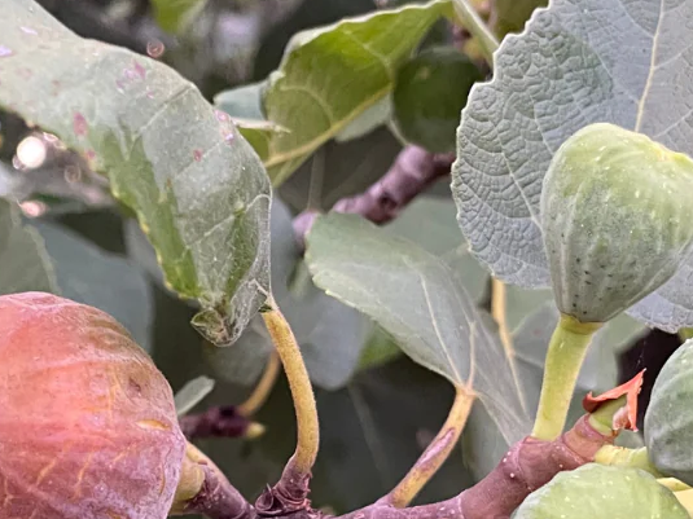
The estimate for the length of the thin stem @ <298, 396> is three centimetres.
